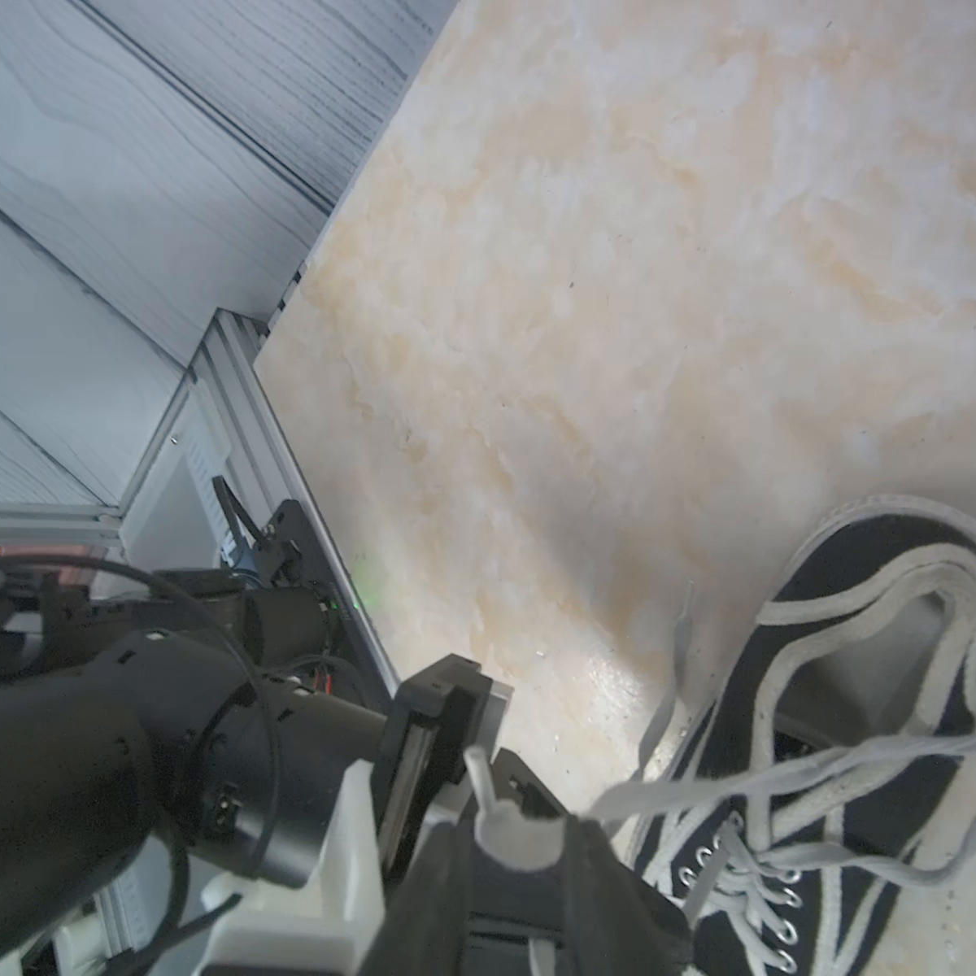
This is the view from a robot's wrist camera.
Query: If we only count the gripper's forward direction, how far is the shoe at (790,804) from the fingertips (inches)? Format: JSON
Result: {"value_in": 2.5}
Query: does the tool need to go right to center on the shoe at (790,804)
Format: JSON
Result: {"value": true}
